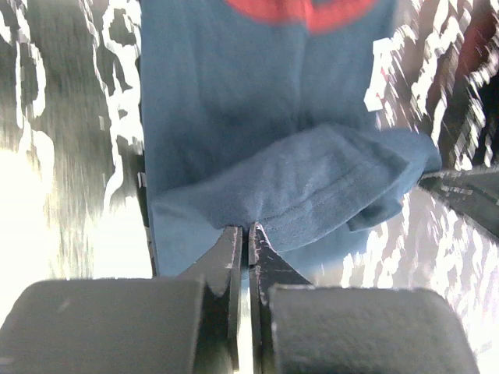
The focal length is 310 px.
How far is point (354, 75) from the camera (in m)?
0.296
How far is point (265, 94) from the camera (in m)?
0.251
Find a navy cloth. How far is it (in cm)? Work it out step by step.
Position in the image: (262, 134)
Endpoints: (286, 23), (296, 266)
Span in pixels = sqrt((296 - 286)^2 + (266 - 23)^2) = 243 px
True span ≈ 22.2 cm
Depth = focal length * true span / span in pixels = 310 * 22.2 / 243 = 28.3 cm
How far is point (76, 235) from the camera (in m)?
0.211
